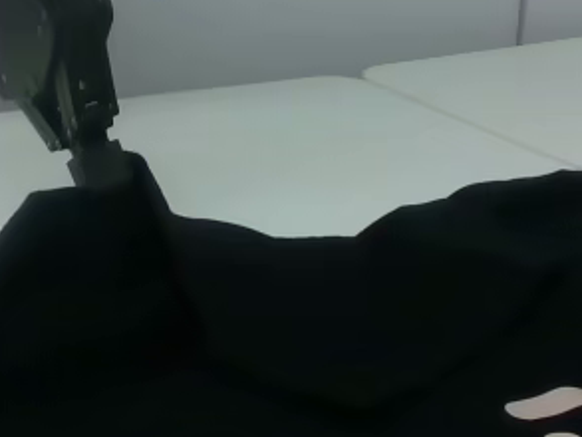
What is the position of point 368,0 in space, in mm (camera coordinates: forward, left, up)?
(950, -61, 172)

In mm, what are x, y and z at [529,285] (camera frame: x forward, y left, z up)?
(510, -100, -28)

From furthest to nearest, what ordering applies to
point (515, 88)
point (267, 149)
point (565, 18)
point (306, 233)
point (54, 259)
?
point (565, 18) > point (515, 88) > point (267, 149) > point (306, 233) > point (54, 259)

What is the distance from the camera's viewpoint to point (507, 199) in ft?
1.930

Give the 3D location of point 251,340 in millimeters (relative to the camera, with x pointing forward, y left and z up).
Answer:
(461, 15, -47)

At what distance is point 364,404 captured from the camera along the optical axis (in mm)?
420

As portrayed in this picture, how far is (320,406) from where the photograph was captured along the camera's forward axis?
0.421 m

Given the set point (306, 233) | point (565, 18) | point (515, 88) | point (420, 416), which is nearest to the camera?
point (420, 416)

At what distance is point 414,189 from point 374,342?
0.634ft

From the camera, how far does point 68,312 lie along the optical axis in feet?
1.552

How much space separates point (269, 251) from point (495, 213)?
11.5cm

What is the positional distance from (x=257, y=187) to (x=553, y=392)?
0.251 metres

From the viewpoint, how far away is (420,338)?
1.531ft

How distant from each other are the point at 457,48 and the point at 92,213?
55.6 cm

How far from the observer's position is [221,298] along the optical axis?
49.1 centimetres

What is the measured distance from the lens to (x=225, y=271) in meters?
0.516

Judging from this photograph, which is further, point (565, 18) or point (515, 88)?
point (565, 18)

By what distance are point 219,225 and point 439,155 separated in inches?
7.16

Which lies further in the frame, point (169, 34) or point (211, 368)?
point (169, 34)

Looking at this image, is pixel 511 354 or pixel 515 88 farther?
pixel 515 88

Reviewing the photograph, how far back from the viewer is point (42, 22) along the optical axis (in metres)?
0.469

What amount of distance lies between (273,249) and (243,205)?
0.081 meters

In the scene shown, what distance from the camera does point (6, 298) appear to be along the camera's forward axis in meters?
0.475
